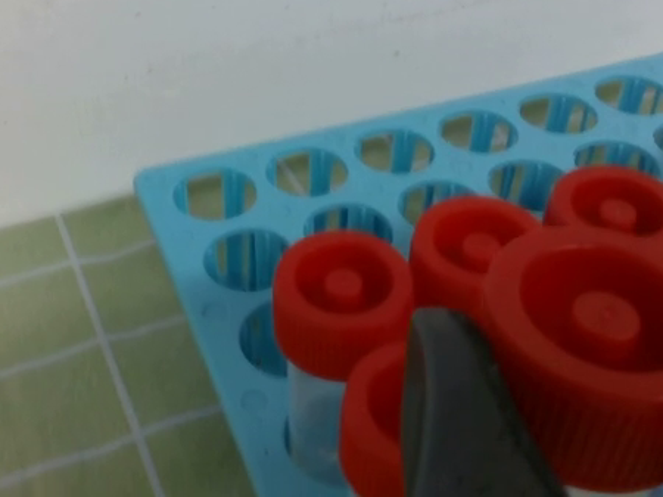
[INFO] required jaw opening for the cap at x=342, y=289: 1.1 inches.
